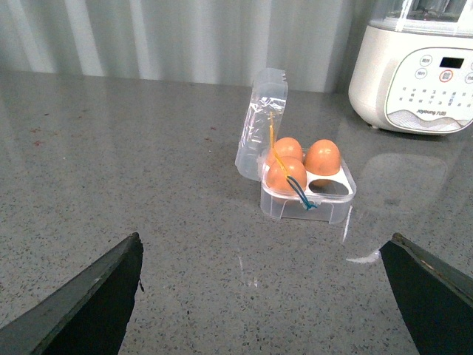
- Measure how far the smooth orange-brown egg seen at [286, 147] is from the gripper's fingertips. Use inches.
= 9.5
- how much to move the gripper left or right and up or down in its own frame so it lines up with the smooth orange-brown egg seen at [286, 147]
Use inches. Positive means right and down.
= (1.9, 2.5)
